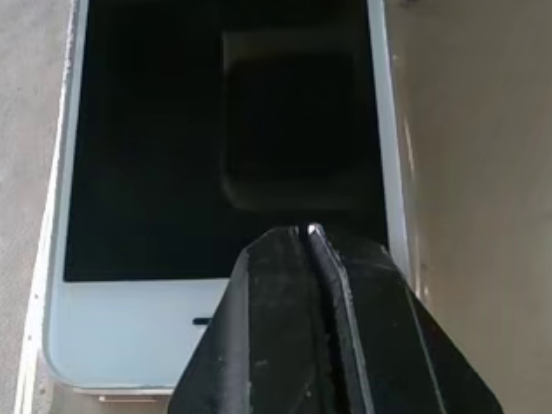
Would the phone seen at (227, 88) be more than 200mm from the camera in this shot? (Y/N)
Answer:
N
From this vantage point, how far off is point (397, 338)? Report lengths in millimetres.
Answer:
68mm
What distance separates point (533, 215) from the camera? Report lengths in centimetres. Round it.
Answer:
11cm
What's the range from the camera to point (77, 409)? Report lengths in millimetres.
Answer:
102mm
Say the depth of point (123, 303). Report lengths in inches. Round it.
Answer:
4in
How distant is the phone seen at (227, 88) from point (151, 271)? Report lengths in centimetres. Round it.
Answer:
3cm
